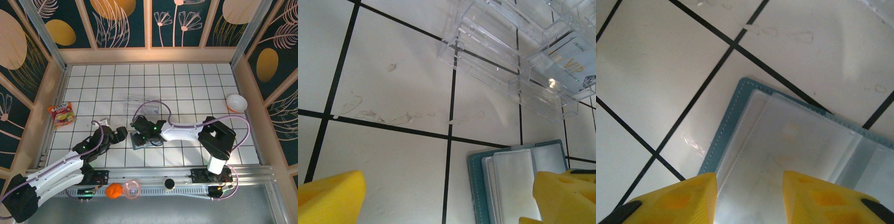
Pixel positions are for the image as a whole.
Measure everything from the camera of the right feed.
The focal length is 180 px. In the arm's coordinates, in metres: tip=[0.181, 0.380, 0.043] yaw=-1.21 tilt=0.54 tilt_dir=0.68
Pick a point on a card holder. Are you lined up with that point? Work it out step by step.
Card holder: pixel (782, 140)
Spot straight below the gripper: (755, 171)
Offset right in the image: about 0.017 m
Offset up in the image: about 0.019 m
Image right, in the arm's axes = (cos(yaw), sin(yaw)) = (cos(-1.21), sin(-1.21)) = (0.353, -0.936)
Image up, in the arm's axes = (-sin(yaw), cos(yaw)) = (0.936, 0.353)
Move = offset right * image right + offset up * image up = 0.017 * (0.353, -0.936) + 0.019 * (0.936, 0.353) = (0.024, -0.009) m
New position = tip + move = (0.181, 0.380) + (0.024, -0.009) = (0.205, 0.371) m
Length of the move = sqrt(0.024^2 + (-0.009)^2) = 0.026 m
Lined up (within 0.02 m)? 0.026 >= 0.02, so no
